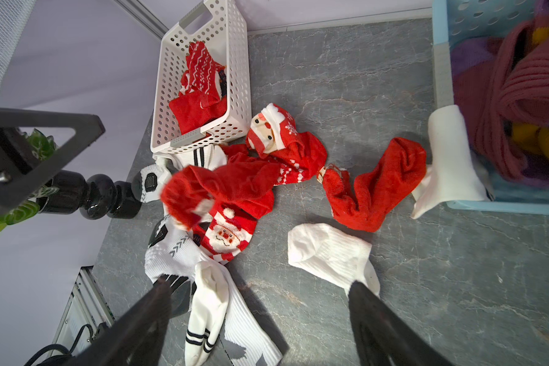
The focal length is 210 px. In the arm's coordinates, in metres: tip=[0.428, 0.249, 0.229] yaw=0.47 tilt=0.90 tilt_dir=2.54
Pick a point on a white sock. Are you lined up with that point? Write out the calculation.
White sock: pixel (331, 254)
Going straight down, the gripper lands at: (340, 265)
Offset right in the picture ≈ -0.010 m
Offset up in the picture ≈ 0.012 m
Picture right, in the arm's axes = (cos(yaw), sin(yaw)) = (cos(0.47), sin(0.47)) = (0.892, 0.453)
Picture up, in the arm's axes = (-sin(yaw), cos(yaw)) = (-0.453, 0.892)
Move = offset right × picture right + offset up × picture up = -0.010 × (0.892, 0.453) + 0.012 × (-0.453, 0.892) = (-0.014, 0.006) m
Target = tip + move = (0.428, 0.249) + (-0.014, 0.006) = (0.414, 0.255) m
Distance to move = √((-0.014)² + 0.006²) = 0.015 m
Lined up (within 0.02 m)? 0.015 < 0.02, so yes
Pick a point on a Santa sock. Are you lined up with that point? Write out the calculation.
Santa sock: pixel (383, 187)
Going straight down, the gripper lands at: (340, 265)
Offset right in the picture ≈ 0.057 m
Offset up in the picture ≈ 0.077 m
Picture right, in the arm's axes = (cos(yaw), sin(yaw)) = (cos(0.47), sin(0.47)) = (0.892, 0.453)
Picture up, in the arm's axes = (-sin(yaw), cos(yaw)) = (-0.453, 0.892)
Move = offset right × picture right + offset up × picture up = 0.057 × (0.892, 0.453) + 0.077 × (-0.453, 0.892) = (0.016, 0.095) m
Target = tip + move = (0.428, 0.249) + (0.016, 0.095) = (0.444, 0.344) m
Distance to move = √(0.016² + 0.095²) = 0.096 m
Lined up (within 0.02 m)? 0.096 ≥ 0.02, so no
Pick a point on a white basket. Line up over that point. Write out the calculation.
White basket: pixel (230, 56)
Going straight down, the gripper lands at: (340, 265)
Offset right in the picture ≈ -0.143 m
Offset up in the picture ≈ 0.322 m
Picture right, in the arm's axes = (cos(yaw), sin(yaw)) = (cos(0.47), sin(0.47)) = (0.892, 0.453)
Picture up, in the arm's axes = (-sin(yaw), cos(yaw)) = (-0.453, 0.892)
Move = offset right × picture right + offset up × picture up = -0.143 × (0.892, 0.453) + 0.322 × (-0.453, 0.892) = (-0.273, 0.222) m
Target = tip + move = (0.428, 0.249) + (-0.273, 0.222) = (0.155, 0.471) m
Distance to move = √((-0.273)² + 0.222²) = 0.352 m
Lined up before moving (within 0.02 m)? 0.352 ≥ 0.02, so no
